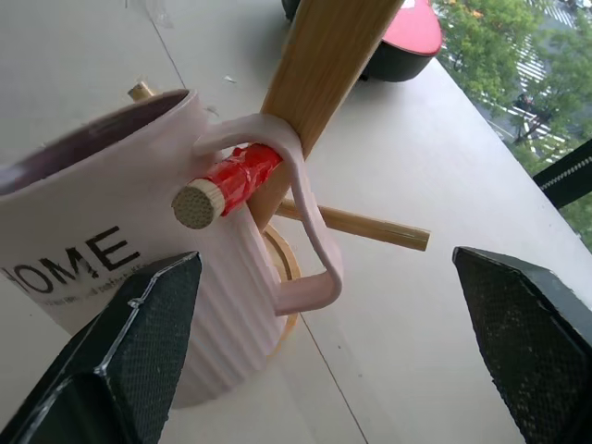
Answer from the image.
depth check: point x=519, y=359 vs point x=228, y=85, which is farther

point x=228, y=85

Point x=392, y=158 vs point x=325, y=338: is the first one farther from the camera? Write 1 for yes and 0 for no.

1

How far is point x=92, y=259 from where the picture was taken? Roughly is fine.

approx. 102 mm

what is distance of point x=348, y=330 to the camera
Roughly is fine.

approx. 273 mm

